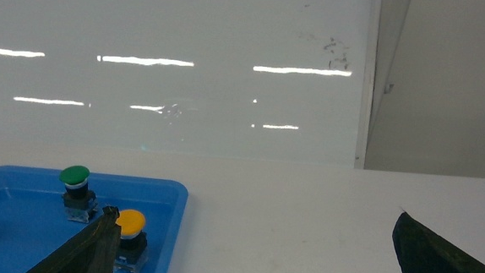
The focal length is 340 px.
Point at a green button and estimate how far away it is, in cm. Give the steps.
Location: (76, 174)
Endpoints: (60, 175), (88, 175)
Apparent size = 88 - 60 = 28 px
Actual size ≈ 3.6 cm
Depth = focal length × actual size / apparent size = 340 × 3.6 / 28 = 43.7 cm
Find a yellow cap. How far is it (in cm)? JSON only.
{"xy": [132, 221], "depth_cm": 38.0}
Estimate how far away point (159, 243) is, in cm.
45.2
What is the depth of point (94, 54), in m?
0.654
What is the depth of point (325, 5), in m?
0.630
